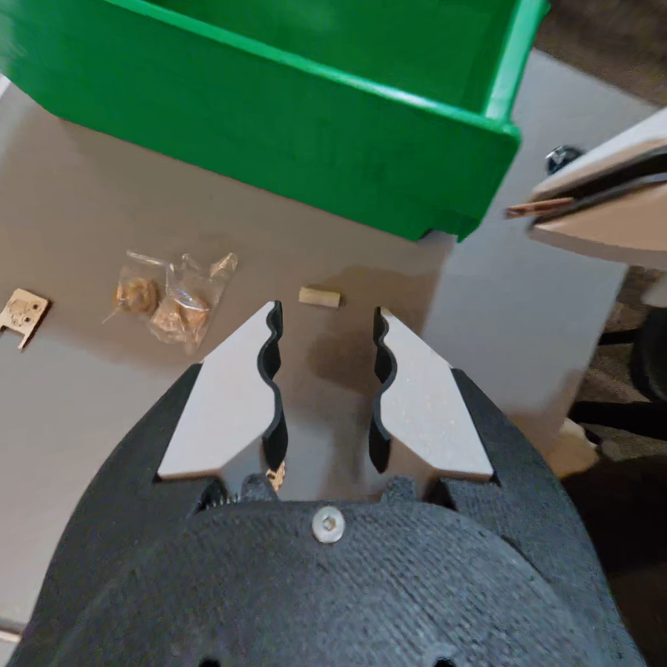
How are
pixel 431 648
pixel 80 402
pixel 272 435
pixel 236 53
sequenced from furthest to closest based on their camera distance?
pixel 80 402, pixel 236 53, pixel 272 435, pixel 431 648

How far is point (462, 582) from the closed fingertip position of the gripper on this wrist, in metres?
0.123

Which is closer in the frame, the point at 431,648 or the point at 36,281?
the point at 431,648

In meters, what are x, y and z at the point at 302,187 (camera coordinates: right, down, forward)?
(-0.019, -0.087, 0.168)

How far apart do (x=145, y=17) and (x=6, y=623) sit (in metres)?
0.296

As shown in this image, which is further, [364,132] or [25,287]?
[25,287]

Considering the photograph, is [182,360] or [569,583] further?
[182,360]

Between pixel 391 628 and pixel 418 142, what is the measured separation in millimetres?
130

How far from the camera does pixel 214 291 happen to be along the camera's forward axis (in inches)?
7.07

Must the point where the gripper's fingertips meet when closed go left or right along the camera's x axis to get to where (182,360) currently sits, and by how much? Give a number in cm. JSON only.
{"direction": "left", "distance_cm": 9.4}

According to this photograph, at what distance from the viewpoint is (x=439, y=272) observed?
187 millimetres

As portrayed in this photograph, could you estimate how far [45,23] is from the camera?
0.109 m

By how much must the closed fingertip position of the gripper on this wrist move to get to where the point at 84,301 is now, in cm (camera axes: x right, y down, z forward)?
(-15.8, -0.6, 2.5)

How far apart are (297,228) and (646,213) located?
6.39 inches

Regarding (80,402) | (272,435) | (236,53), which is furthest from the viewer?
(80,402)

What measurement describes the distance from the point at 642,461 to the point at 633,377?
0.401ft

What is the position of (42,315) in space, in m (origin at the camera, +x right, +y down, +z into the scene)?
(-0.181, -0.011, 0.174)

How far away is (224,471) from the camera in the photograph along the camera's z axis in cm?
6.2

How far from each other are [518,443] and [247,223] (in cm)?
18.6

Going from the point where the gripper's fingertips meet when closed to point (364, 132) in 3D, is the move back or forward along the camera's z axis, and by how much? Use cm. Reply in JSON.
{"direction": "back", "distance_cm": 4.6}

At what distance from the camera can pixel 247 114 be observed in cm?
12.0

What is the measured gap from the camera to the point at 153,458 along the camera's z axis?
0.065 meters

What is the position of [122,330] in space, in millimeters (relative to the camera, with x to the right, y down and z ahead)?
(-133, -2, 176)

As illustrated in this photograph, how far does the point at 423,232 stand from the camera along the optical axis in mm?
171

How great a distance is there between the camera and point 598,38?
1064 millimetres

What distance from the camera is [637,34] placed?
107.0 centimetres

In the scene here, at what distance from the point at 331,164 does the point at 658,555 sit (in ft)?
0.962
